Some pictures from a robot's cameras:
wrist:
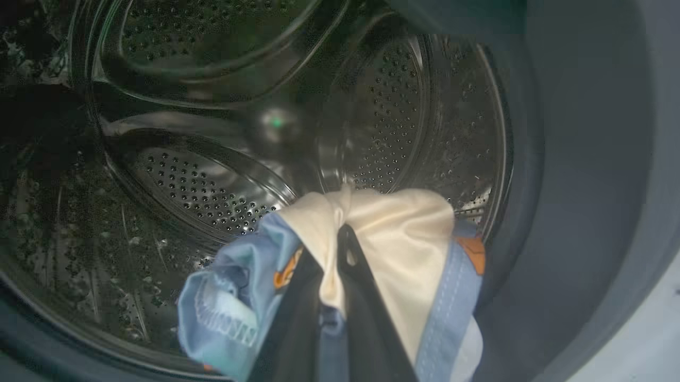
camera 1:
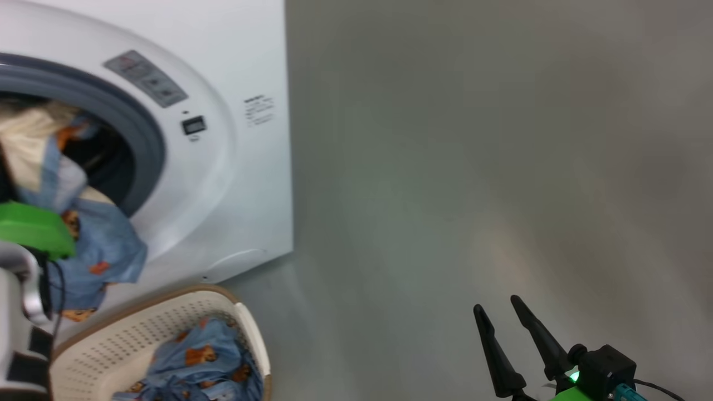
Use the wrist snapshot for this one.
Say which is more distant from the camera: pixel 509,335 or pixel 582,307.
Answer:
pixel 509,335
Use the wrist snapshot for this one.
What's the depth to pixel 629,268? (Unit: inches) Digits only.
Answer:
3.3
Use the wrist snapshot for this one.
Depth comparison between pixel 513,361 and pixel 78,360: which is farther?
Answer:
pixel 78,360
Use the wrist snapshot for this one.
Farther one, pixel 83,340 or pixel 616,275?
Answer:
pixel 83,340
